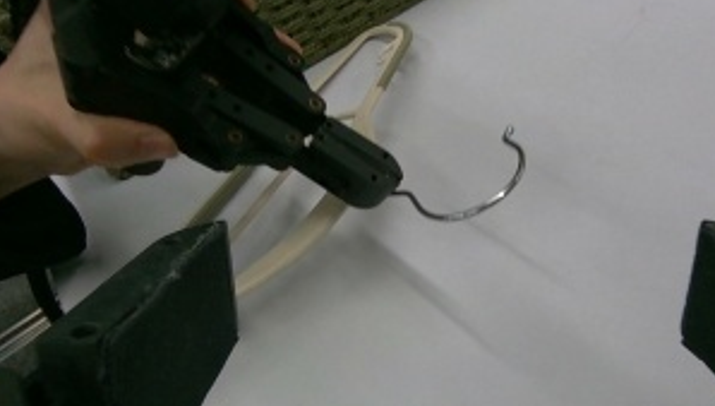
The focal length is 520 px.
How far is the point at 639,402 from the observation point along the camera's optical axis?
6.78 inches

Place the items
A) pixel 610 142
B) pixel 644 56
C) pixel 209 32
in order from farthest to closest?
pixel 644 56
pixel 610 142
pixel 209 32

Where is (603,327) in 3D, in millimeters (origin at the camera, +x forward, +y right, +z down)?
(196, 97, 49)

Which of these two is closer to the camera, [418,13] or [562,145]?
[562,145]

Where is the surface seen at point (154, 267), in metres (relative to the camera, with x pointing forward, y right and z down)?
(0.080, -0.030, 0.010)

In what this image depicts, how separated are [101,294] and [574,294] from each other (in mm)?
187

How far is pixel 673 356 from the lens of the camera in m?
0.18

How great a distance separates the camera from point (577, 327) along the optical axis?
0.654 feet

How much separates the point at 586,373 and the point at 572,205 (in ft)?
0.29

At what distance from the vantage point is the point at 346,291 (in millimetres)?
250

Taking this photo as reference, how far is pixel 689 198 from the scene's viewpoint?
0.23 metres

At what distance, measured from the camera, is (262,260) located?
270 millimetres

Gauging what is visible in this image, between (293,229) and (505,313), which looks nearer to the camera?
(505,313)

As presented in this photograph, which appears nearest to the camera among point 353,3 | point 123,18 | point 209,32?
point 123,18

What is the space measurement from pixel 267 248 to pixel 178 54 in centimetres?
12.0

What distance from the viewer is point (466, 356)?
207 mm

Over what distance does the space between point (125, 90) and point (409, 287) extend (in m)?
0.14

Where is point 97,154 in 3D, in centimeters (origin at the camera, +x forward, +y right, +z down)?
(21.1, -9.9, -1.8)

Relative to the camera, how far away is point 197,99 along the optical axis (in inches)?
7.91

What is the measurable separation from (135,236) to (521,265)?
234mm

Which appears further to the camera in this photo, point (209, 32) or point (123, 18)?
point (209, 32)

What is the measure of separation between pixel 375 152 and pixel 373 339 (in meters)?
0.08

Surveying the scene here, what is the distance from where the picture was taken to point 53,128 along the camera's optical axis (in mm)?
227
